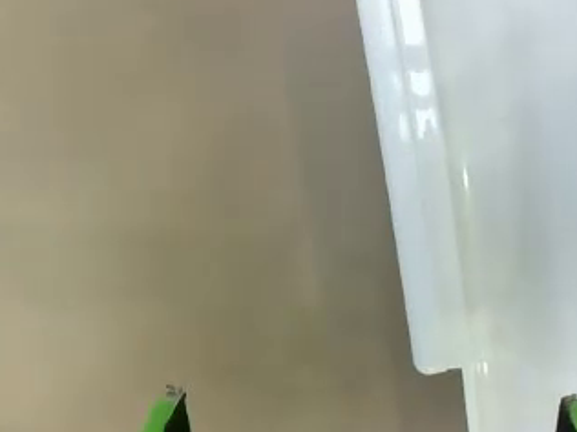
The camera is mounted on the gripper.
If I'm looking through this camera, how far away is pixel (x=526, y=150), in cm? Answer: Approximately 20.5 centimeters.
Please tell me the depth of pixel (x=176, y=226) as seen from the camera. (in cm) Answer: Approximately 25.2 centimeters.
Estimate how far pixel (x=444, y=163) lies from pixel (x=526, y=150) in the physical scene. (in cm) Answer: Approximately 3.1 centimeters.
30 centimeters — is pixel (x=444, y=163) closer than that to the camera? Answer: Yep.
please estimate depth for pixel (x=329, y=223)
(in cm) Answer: Approximately 23.6 centimeters.
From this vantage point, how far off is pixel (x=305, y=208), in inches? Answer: Approximately 9.3 inches.
